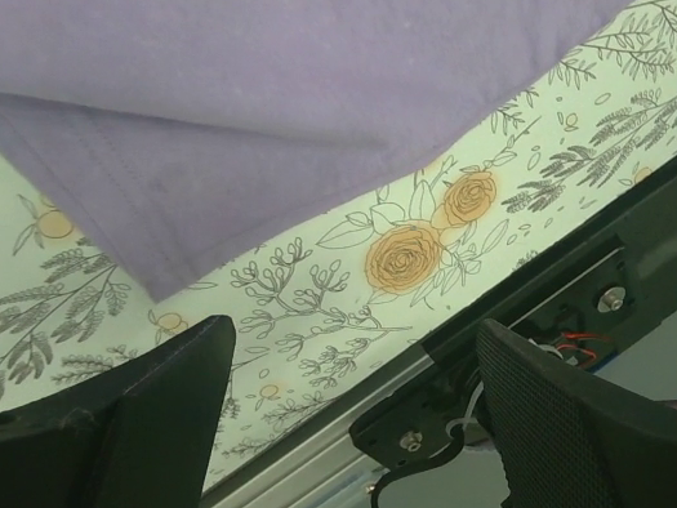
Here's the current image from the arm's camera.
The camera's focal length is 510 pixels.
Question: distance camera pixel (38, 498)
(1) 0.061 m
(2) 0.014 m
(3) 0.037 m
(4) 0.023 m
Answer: (1)

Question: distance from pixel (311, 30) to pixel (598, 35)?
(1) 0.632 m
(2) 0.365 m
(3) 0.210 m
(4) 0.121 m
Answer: (4)

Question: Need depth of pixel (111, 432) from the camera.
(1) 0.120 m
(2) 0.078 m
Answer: (2)

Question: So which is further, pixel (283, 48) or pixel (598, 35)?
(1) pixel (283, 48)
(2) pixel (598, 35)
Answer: (2)

